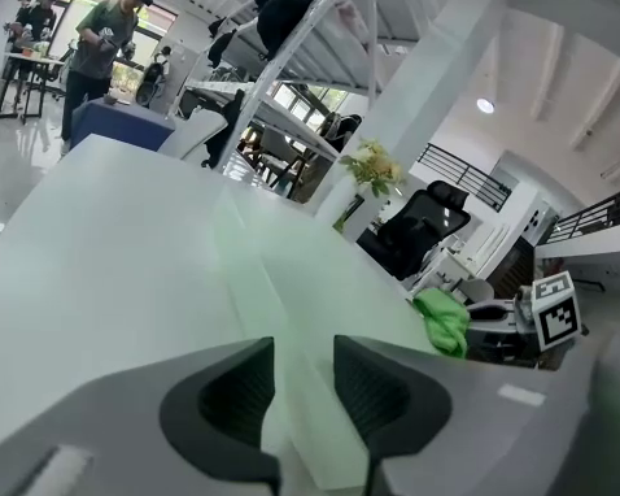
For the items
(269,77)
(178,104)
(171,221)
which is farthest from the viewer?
(178,104)

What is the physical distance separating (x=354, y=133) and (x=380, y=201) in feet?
1.087

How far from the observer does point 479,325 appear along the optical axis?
0.727 feet

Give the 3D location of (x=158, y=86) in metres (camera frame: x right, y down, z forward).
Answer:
(-2.907, -3.126, 2.481)

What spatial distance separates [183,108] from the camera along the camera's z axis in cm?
171.5

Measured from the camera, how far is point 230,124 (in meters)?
0.515

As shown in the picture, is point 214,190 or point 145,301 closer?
point 145,301

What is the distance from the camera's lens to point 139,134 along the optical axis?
88.3 centimetres

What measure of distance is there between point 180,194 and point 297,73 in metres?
1.465

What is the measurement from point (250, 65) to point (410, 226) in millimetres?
1922

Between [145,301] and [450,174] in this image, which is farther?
[450,174]

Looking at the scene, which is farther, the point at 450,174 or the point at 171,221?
the point at 450,174

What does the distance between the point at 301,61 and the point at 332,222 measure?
44.41 inches

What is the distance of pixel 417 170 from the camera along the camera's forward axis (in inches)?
223.19

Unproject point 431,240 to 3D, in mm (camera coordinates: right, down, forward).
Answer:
(784, -43, 1155)

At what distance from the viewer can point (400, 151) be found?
0.698 metres

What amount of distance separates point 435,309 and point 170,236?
37.3 cm

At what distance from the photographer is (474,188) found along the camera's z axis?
4.666m

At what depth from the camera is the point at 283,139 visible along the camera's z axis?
1.514 m

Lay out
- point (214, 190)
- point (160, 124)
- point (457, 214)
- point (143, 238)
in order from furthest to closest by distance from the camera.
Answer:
1. point (457, 214)
2. point (160, 124)
3. point (214, 190)
4. point (143, 238)

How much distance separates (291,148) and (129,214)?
5.223ft

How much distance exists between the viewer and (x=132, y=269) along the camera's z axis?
5.57 inches

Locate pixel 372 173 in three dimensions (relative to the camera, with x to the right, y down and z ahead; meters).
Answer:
(0.174, -0.204, 0.504)
